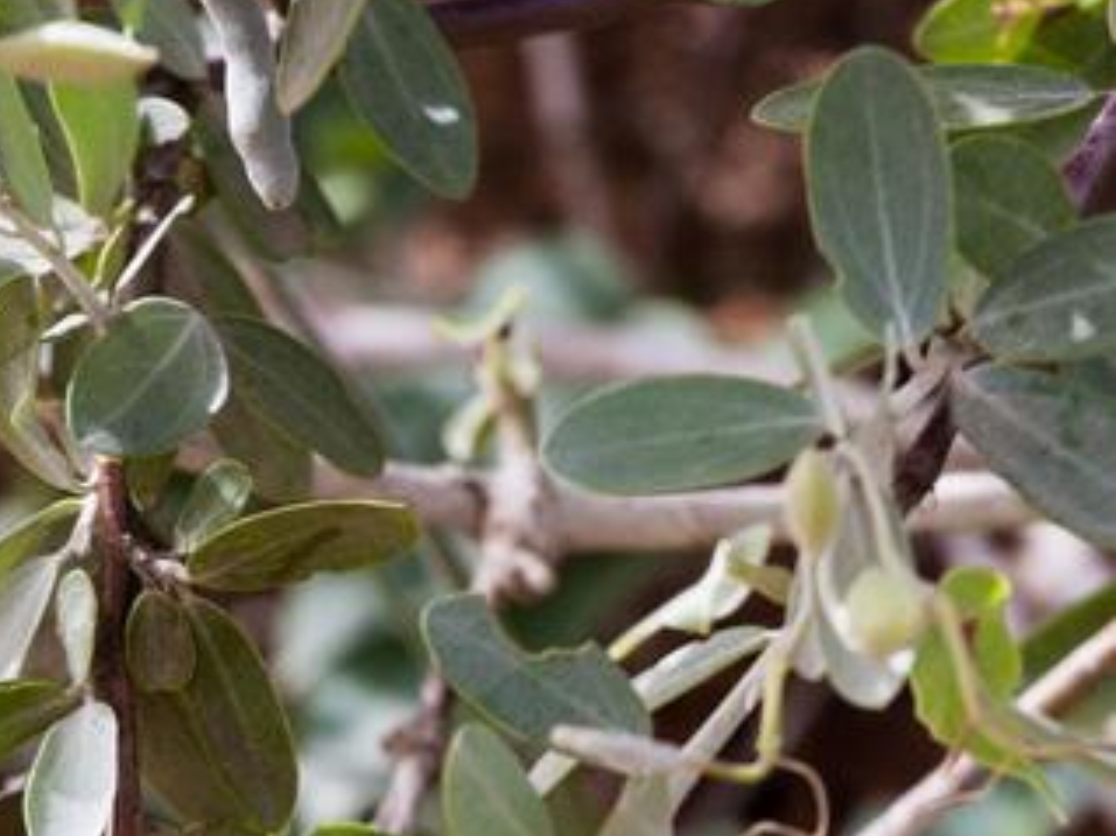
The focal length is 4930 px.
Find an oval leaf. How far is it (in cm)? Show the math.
Position in the image: (883, 194)
Opposite edges: (862, 50), (904, 341)
Apparent span = sqrt((904 - 862)^2 + (341 - 50)^2) = 294 px
Actual span: about 1.9 cm
Distance = focal length * actual span / apparent span = 4930 * 1.9 / 294 = 31.9 cm
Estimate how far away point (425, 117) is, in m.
0.356
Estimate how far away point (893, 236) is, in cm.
32.4
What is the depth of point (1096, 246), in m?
0.327
